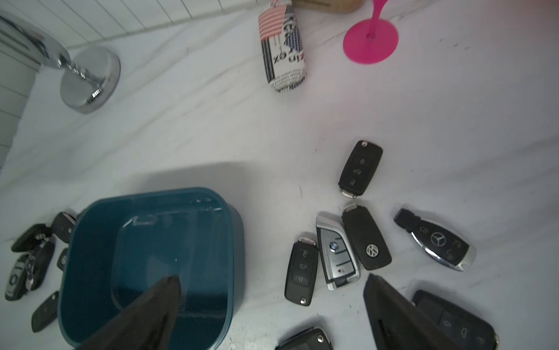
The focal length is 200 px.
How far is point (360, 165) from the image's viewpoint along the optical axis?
238 millimetres

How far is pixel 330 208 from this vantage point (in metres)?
0.25

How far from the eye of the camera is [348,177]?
0.24m

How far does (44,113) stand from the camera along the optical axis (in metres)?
0.48

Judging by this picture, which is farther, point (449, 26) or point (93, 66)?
point (93, 66)

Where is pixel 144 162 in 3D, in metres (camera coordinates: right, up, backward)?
(-0.235, 0.022, -0.356)

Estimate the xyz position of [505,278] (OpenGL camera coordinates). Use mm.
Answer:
(230, -96, -193)

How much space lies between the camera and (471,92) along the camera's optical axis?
0.24 m

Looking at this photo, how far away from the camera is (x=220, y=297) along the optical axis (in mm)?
257

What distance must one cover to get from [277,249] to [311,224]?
0.05 metres

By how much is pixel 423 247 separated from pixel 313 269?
118 millimetres

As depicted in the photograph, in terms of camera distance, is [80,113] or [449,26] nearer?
[449,26]

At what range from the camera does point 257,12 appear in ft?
1.23

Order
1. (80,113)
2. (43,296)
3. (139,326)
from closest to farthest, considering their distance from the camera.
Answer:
(139,326)
(43,296)
(80,113)

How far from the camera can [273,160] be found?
0.29 metres

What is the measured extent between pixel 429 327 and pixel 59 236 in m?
0.52

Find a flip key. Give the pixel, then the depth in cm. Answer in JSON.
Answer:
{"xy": [300, 269], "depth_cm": 22.9}

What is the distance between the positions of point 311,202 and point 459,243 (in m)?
0.15
